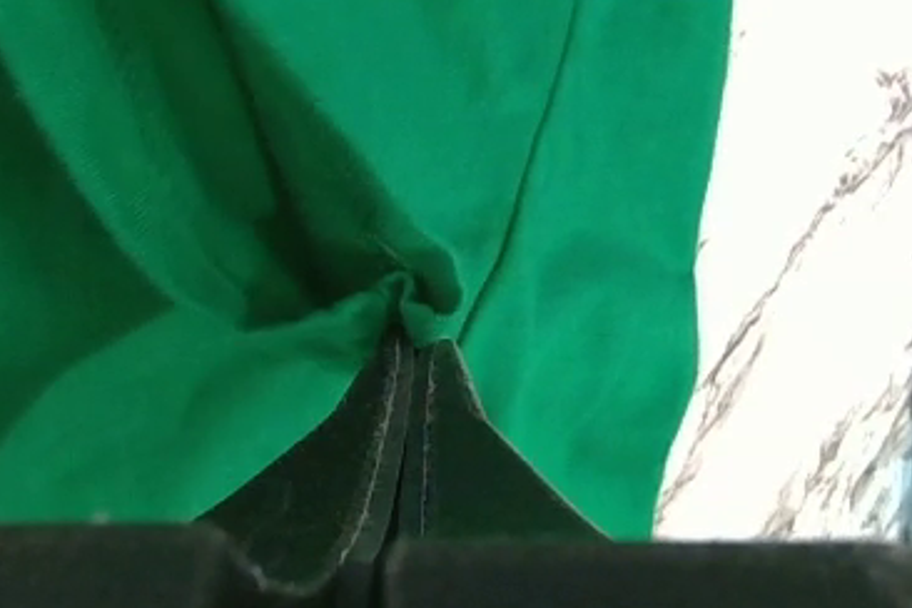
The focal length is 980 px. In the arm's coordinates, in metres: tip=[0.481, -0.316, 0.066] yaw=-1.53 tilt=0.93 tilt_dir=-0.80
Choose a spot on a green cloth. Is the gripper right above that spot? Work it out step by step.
Green cloth: at (195, 3)
Spot straight below the gripper: (293, 302)
Gap right in the picture ~ -0.014 m
Gap up in the picture ~ 0.052 m
Picture right, in the arm's axes = (cos(yaw), sin(yaw)) = (cos(-1.53), sin(-1.53)) = (0.041, -0.999)
Picture up, in the arm's axes = (-sin(yaw), cos(yaw)) = (0.999, 0.041)
Move = gap right * picture right + gap up * picture up = -0.014 * (0.041, -0.999) + 0.052 * (0.999, 0.041) = (0.051, 0.016) m
New position = tip + move = (0.481, -0.316) + (0.051, 0.016) = (0.532, -0.300) m
Length of the move = sqrt(0.051**2 + 0.016**2) = 0.053 m
Lined up (within 0.02 m)? 0.053 >= 0.02, so no
